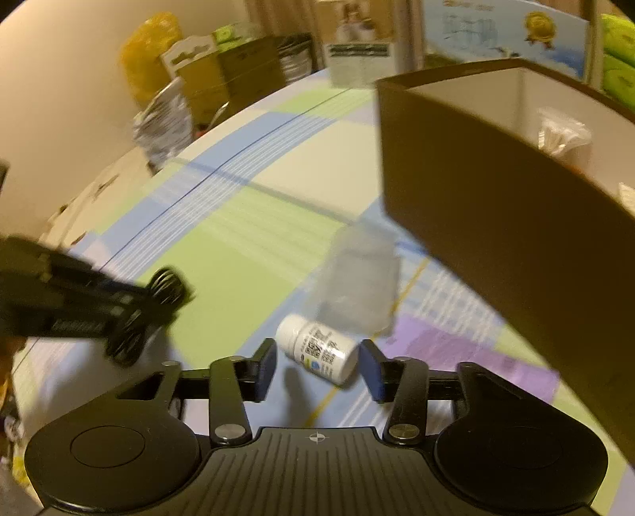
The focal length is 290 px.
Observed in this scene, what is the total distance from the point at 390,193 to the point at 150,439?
0.730ft

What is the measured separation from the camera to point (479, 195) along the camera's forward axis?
14.2cm

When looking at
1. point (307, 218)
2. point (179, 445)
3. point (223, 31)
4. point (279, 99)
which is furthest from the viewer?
point (223, 31)

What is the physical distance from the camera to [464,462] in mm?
44

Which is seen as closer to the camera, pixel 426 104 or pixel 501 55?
pixel 426 104

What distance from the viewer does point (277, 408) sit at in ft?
0.552

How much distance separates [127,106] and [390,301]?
176.0cm

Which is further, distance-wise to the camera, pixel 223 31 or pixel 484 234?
pixel 223 31

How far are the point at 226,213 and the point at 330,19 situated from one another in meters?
0.390

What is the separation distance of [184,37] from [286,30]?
62.4cm

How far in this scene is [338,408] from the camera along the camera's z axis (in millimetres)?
163

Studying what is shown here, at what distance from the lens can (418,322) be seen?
0.186 meters

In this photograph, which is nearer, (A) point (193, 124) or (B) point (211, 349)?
(B) point (211, 349)

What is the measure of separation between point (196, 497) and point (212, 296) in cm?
20.7

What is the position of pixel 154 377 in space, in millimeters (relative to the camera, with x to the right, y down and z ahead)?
(-50, 31, 78)

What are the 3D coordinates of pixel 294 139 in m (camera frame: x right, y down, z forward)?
(-0.029, -0.184, 0.371)

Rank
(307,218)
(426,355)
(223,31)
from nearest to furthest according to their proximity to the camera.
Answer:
(426,355) < (307,218) < (223,31)

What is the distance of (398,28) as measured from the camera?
0.345m

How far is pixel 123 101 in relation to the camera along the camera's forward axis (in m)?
1.164

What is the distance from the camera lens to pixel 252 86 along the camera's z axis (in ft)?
3.392

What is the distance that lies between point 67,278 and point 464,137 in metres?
0.274

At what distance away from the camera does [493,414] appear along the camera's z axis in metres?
0.057

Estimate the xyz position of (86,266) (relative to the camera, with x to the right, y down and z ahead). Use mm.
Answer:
(-178, -7, 180)
